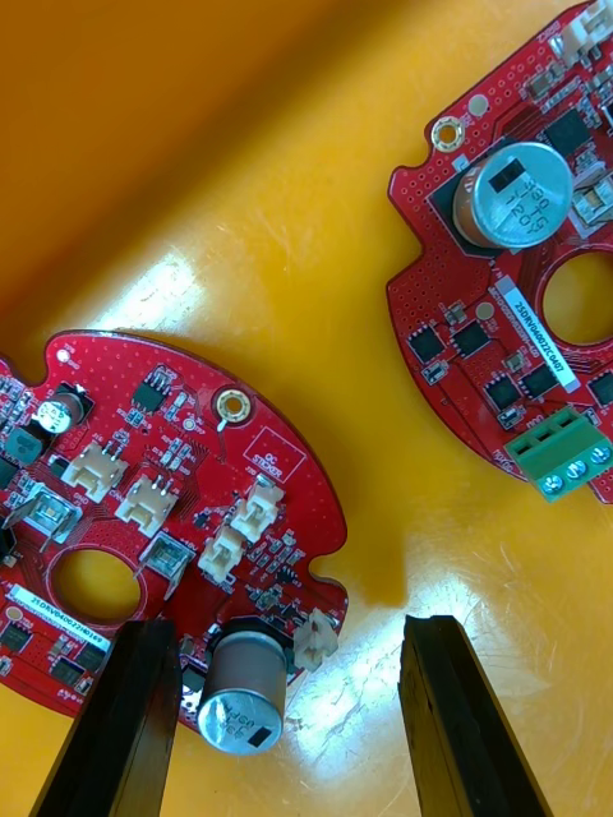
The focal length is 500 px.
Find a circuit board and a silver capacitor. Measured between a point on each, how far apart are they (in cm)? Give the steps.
Circuit board: pixel (167, 512), depth ≈ 9.5 cm
Silver capacitor: pixel (244, 696), depth ≈ 8.7 cm
Offset in the image plane ≈ 3.4 cm
Depth offset = 9.5 - 8.7 = 0.8 cm
Total distance = √(offset in the image plane² + depth offset²) = √(3.4² + 0.8²) = 3.5 cm
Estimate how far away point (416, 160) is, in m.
0.10
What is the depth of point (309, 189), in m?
0.10
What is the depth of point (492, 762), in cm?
7.3
